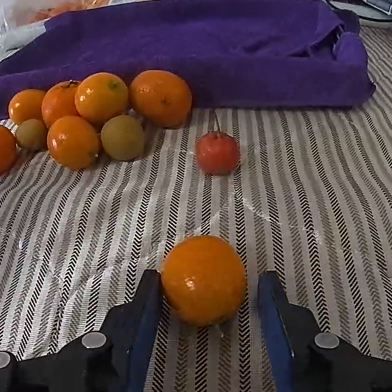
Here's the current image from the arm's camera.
1. Width across the lone orange at (203, 281), please.
[1] 6.6 centimeters
[2] 3.1 centimeters
[3] 1.4 centimeters
2
2. Which is the far one, the striped cloth at (387, 233) or the purple towel at (183, 45)?
[1] the purple towel
[2] the striped cloth
1
3. What is the depth value of the lone orange at (203, 281)?
[1] 11.0 centimeters
[2] 33.3 centimeters
[3] 19.1 centimeters
1
4. What's the straight distance from the striped cloth at (387, 233) over to the lone orange at (203, 281)?
[1] 4.4 centimeters
[2] 9.6 centimeters
2
